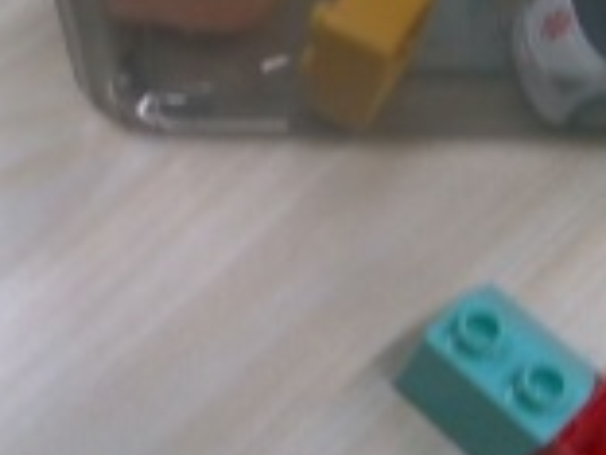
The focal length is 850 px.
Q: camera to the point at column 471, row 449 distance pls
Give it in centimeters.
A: About 19.6 cm
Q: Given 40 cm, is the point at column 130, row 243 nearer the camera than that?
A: Yes
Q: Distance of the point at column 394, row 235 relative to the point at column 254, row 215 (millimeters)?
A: About 37 mm
